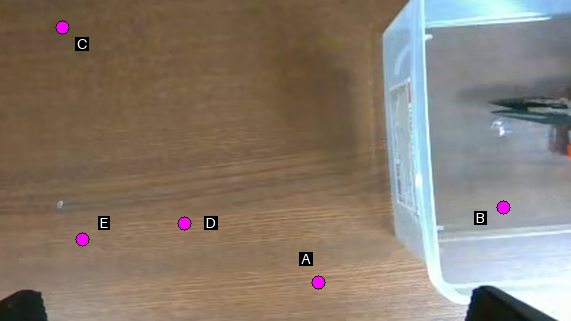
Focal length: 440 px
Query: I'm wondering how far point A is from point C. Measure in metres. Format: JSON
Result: {"estimate_m": 0.267}
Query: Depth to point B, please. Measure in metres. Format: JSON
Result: {"estimate_m": 0.342}
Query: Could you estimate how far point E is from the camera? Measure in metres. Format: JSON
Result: {"estimate_m": 0.319}
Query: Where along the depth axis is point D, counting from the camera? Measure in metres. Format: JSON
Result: {"estimate_m": 0.324}
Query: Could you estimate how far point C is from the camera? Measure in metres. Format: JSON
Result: {"estimate_m": 0.313}
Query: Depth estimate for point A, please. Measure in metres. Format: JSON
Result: {"estimate_m": 0.333}
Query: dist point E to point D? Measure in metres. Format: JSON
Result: {"estimate_m": 0.077}
